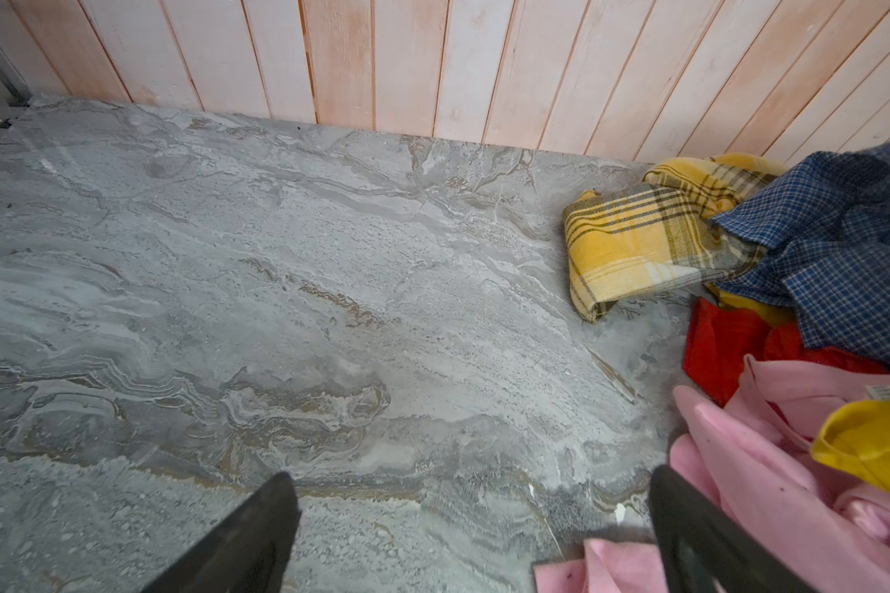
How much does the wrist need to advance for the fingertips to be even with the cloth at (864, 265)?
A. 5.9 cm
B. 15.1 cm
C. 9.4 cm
B.
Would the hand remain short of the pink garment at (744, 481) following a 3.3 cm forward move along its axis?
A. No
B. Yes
B.
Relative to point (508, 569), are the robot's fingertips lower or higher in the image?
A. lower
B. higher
B.
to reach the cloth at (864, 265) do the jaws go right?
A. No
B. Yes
B.
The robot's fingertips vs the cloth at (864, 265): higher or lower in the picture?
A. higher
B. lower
B.
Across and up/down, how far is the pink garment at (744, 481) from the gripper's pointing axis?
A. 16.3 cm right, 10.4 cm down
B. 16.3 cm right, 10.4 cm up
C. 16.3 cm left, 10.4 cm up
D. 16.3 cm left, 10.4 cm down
A.
